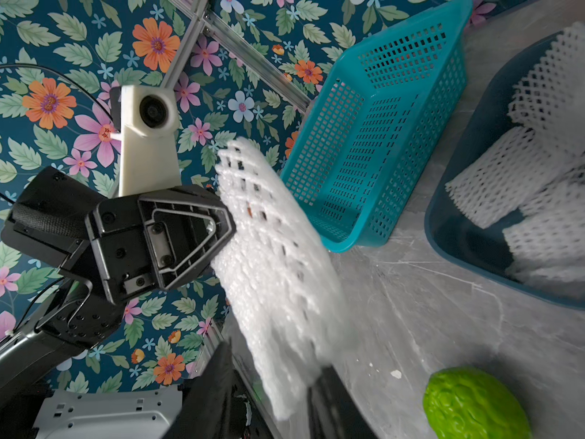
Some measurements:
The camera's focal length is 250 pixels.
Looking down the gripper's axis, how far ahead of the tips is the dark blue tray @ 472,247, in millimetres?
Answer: 182 millimetres
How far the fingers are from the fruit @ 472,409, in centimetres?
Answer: 23.2 centimetres
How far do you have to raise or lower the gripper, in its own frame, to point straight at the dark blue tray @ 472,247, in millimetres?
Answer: down: 75 millimetres
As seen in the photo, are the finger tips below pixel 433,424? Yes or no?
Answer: no
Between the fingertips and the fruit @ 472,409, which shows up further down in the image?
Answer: the fruit @ 472,409
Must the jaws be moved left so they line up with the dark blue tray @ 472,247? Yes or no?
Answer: no
